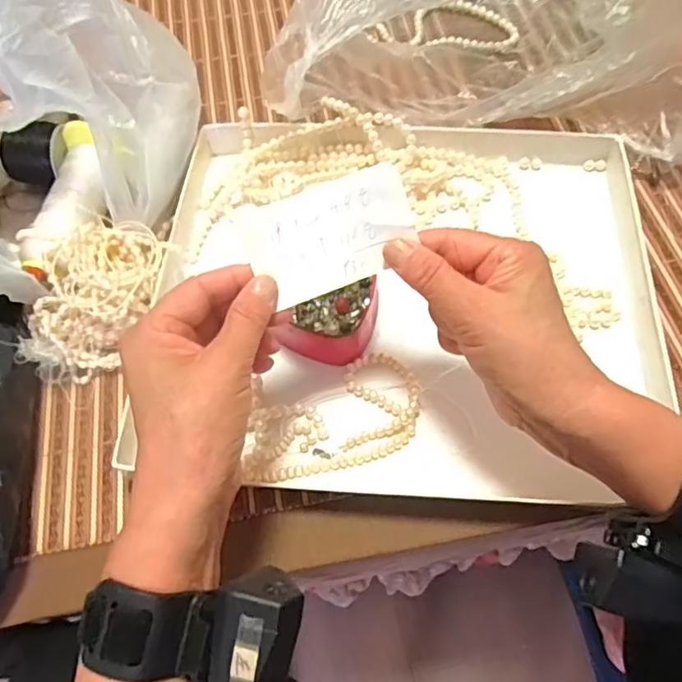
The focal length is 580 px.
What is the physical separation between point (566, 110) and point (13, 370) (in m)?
0.475

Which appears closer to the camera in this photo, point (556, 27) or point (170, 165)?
point (170, 165)

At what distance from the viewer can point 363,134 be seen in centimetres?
46.8

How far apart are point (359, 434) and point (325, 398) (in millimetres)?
33

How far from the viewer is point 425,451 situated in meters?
0.372

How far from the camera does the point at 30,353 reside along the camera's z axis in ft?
1.278

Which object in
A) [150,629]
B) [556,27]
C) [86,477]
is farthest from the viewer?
[556,27]

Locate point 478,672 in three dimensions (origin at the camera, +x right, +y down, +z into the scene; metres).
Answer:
(0.174, 0.418, 0.733)

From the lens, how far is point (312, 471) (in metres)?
0.368

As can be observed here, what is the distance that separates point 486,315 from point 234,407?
127 millimetres

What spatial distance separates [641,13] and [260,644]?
503mm

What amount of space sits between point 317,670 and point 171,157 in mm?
616

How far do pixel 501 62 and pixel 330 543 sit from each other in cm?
45.6

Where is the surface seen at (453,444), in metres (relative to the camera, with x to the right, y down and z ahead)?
(0.072, 0.066, 0.372)

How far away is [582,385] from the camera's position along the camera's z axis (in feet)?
0.894

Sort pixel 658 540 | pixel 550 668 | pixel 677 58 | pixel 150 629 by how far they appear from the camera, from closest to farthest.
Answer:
pixel 150 629, pixel 658 540, pixel 677 58, pixel 550 668

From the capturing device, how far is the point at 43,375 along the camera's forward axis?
40.0cm

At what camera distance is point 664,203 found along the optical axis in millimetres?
453

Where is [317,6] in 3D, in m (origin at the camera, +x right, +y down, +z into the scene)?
(-0.016, -0.231, 0.401)

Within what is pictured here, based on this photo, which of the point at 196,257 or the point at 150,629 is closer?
the point at 150,629

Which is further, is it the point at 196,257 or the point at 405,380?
the point at 196,257

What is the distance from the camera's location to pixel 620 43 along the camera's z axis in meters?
0.463

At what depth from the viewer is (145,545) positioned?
0.825 ft
